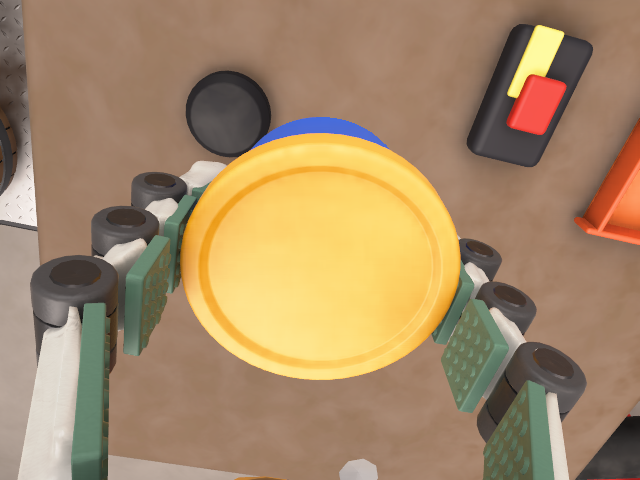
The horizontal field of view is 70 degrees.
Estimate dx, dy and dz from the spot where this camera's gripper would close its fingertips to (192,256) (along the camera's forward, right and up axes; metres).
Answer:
(-0.036, -0.031, -0.006)

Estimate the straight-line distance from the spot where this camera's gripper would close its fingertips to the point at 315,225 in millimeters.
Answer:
38

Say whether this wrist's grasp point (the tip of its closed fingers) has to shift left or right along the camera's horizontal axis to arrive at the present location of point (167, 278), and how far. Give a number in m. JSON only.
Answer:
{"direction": "left", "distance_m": 0.036}

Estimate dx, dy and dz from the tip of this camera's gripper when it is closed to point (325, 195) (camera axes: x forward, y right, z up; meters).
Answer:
(-0.042, 0.002, 0.008)

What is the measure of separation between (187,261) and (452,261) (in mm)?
67

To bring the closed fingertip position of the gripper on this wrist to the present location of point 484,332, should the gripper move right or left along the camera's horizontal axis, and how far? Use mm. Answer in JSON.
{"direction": "right", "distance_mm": 39}

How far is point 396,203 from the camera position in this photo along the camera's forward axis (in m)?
0.11

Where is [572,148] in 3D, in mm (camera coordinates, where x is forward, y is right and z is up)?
(393, 218, 79)

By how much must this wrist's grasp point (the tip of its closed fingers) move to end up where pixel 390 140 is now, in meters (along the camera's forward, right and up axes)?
(0.239, 0.061, 0.083)

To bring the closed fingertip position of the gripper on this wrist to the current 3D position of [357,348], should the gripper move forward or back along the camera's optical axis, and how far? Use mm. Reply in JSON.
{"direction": "back", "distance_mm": 19}

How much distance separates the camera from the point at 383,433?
570 millimetres

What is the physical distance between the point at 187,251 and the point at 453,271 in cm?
6.7

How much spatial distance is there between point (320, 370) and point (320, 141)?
6.8cm

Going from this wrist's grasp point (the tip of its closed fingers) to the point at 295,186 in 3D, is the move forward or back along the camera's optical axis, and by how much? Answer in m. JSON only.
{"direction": "back", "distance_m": 0.043}

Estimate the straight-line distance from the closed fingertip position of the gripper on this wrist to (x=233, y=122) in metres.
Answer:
0.24

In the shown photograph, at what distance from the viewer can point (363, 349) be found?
0.13 m

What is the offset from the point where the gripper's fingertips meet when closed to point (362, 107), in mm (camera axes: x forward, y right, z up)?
(226, 36, 107)

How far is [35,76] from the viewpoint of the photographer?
363 mm

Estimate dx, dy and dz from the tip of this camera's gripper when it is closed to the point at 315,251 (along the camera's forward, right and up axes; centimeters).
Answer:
(-3.4, 0.0, -0.5)

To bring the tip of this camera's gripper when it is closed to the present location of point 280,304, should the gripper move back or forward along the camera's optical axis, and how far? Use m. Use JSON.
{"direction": "back", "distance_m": 0.026}
